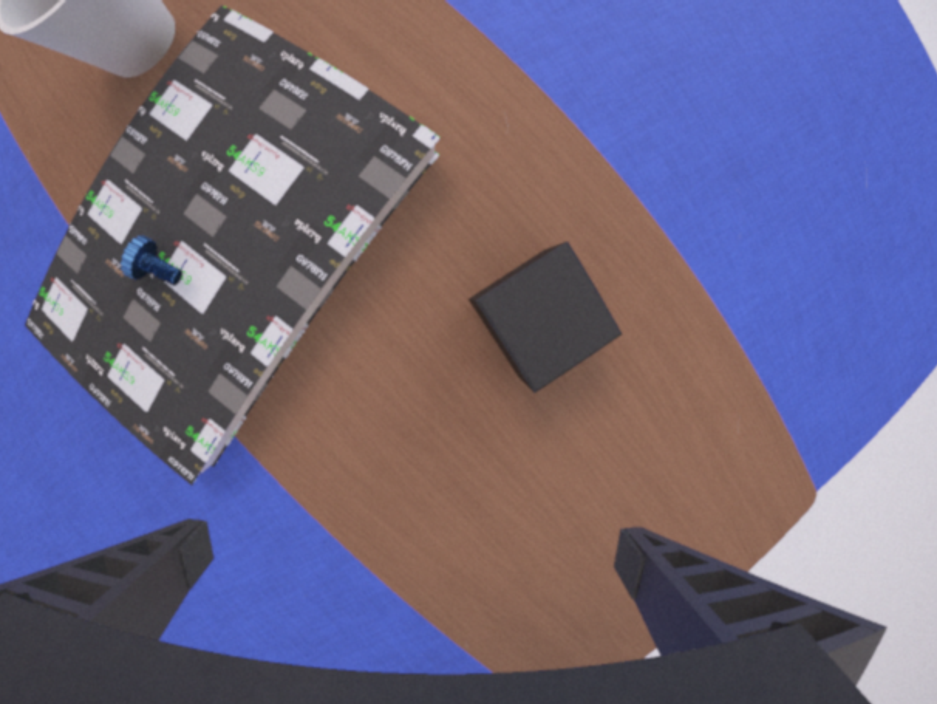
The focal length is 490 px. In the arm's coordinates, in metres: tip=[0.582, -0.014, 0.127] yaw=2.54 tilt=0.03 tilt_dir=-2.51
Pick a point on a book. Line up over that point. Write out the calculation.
Book: at (240, 225)
Spot straight below the gripper: (421, 418)
Gap right in the picture ≈ -0.077 m
Gap up in the picture ≈ 0.091 m
Picture right, in the arm's axes = (cos(yaw), sin(yaw)) = (cos(2.54), sin(2.54)) = (-0.824, 0.566)
Picture up, in the arm's axes = (-sin(yaw), cos(yaw)) = (-0.566, -0.824)
Move = gap right × picture right + gap up × picture up = -0.077 × (-0.824, 0.566) + 0.091 × (-0.566, -0.824) = (0.012, -0.119) m
New position = tip + move = (0.582, -0.014) + (0.012, -0.119) = (0.594, -0.133) m
Distance to move = √(0.012² + (-0.119)²) = 0.120 m
Lined up to begin with (within 0.02 m)? 0.120 ≥ 0.02, so no
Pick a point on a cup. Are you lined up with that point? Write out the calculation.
Cup: at (95, 30)
Spot straight below the gripper: (421, 418)
Gap right in the picture ≈ -0.147 m
Gap up in the picture ≈ 0.188 m
Picture right, in the arm's axes = (cos(yaw), sin(yaw)) = (cos(2.54), sin(2.54)) = (-0.824, 0.566)
Picture up, in the arm's axes = (-sin(yaw), cos(yaw)) = (-0.566, -0.824)
Move = gap right × picture right + gap up × picture up = -0.147 × (-0.824, 0.566) + 0.188 × (-0.566, -0.824) = (0.015, -0.238) m
New position = tip + move = (0.582, -0.014) + (0.015, -0.238) = (0.597, -0.252) m
Distance to move = √(0.015² + (-0.238)²) = 0.238 m
Lined up (within 0.02 m)? 0.238 ≥ 0.02, so no
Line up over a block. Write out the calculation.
Block: at (546, 316)
Spot straight below the gripper: (421, 418)
Gap right in the picture ≈ 0.048 m
Gap up in the picture ≈ 0.051 m
Picture right, in the arm's axes = (cos(yaw), sin(yaw)) = (cos(2.54), sin(2.54)) = (-0.824, 0.566)
Picture up, in the arm's axes = (-sin(yaw), cos(yaw)) = (-0.566, -0.824)
Move = gap right × picture right + gap up × picture up = 0.048 × (-0.824, 0.566) + 0.051 × (-0.566, -0.824) = (-0.068, -0.015) m
New position = tip + move = (0.582, -0.014) + (-0.068, -0.015) = (0.514, -0.029) m
Distance to move = √((-0.068)² + (-0.015)²) = 0.070 m
Lined up to begin with (within 0.02 m)? 0.070 ≥ 0.02, so no
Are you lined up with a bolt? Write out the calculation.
Bolt: at (146, 262)
Spot straight below the gripper: (421, 418)
Gap right in the picture ≈ -0.117 m
Gap up in the picture ≈ 0.077 m
Picture right, in the arm's axes = (cos(yaw), sin(yaw)) = (cos(2.54), sin(2.54)) = (-0.824, 0.566)
Picture up, in the arm's axes = (-sin(yaw), cos(yaw)) = (-0.566, -0.824)
Move = gap right × picture right + gap up × picture up = -0.117 × (-0.824, 0.566) + 0.077 × (-0.566, -0.824) = (0.053, -0.130) m
New position = tip + move = (0.582, -0.014) + (0.053, -0.130) = (0.635, -0.144) m
Distance to move = √(0.053² + (-0.130)²) = 0.140 m
Lined up (within 0.02 m)? 0.140 ≥ 0.02, so no
